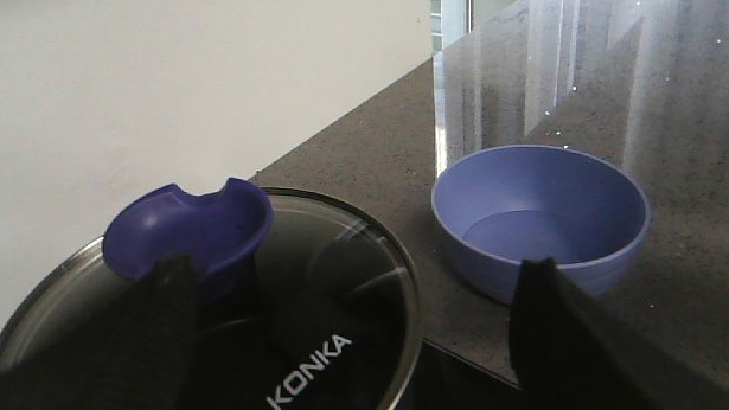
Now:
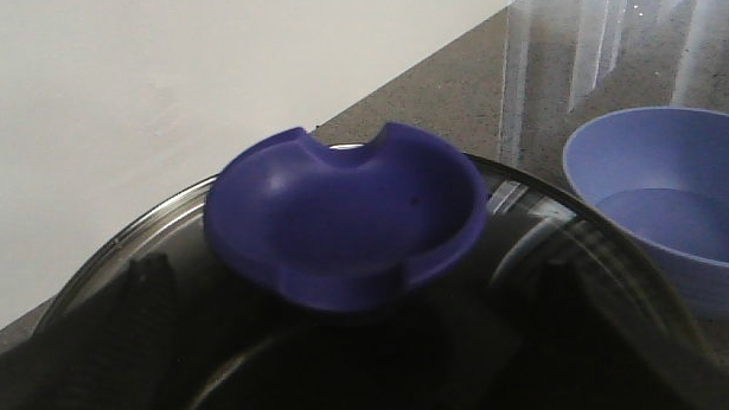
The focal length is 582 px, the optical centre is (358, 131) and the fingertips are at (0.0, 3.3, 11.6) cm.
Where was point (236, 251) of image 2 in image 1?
[120, 263]
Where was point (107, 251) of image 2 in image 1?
[56, 274]
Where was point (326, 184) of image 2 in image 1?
[187, 219]
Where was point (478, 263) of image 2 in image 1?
[294, 264]
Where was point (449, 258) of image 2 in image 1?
[233, 257]
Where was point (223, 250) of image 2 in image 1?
[113, 264]
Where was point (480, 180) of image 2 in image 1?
[269, 211]
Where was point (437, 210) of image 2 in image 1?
[247, 231]
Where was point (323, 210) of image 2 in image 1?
[182, 235]
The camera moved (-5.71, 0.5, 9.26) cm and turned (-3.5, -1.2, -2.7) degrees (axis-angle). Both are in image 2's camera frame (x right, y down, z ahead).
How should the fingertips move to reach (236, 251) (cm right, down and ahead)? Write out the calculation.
In image 1: (120, 263)
Lens distortion: small
Without the rotation = (120, 263) rotated by (3.5, 1.2, 2.7) degrees = (132, 214)
Parallax in x = 132 - 236 = -104 px
Pixels from centre = 132 - 358 = -226 px
Depth = (focal length × move right - pixels from centre × move ahead) / parallax = (582 × (-5.71) - (-226) × 9.26) / (-104) = (-3323.22 - (-2092.76)) / (-104) = -1230.46 / (-104) = 11.8 cm
Right of the camera = (x - centre x) × depth / focal length = (236 - 358) × 11.8 / 582 = -2.5 cm
Down from the camera = (y - centre y) × depth / focal length = (251 - 131) × 11.8 / 582 = 2.4 cm
From the fingertips = (right, down, depth) - fingertips = (-2.5, 2.4, 11.8) - (0.0, 3.3, 11.6) = (-2.5, -0.9, 0.2) cm
Between the fingers? maybe
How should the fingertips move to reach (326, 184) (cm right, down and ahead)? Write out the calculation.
In image 1: (187, 219)
Lens distortion: small
Without the rotation = (187, 219) rotated by (3.5, 1.2, 2.7) degrees = (198, 175)
Parallax in x = 198 - 326 = -128 px
Pixels from centre = 198 - 358 = -160 px
Depth = (focal length × move right - pixels from centre × move ahead) / parallax = (582 × (-5.71) - (-160) × 9.26) / (-128) = (-3323.22 - (-1481.6)) / (-128) = -1841.62 / (-128) = 14.4 cm
Right of the camera = (x - centre x) × depth / focal length = (326 - 358) × 14.4 / 582 = -0.8 cm
Down from the camera = (y - centre y) × depth / focal length = (184 - 131) × 14.4 / 582 = 1.3 cm
From the fingertips = (right, down, depth) - fingertips = (-0.8, 1.3, 14.4) - (0.0, 3.3, 11.6) = (-0.8, -2.0, 2.8) cm
Between the fingers? no
